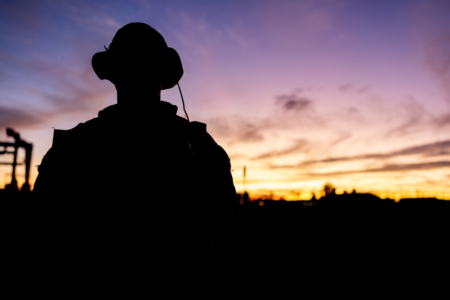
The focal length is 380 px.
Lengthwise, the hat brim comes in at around 0.32 meters.
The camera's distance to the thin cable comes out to 1.42 meters.
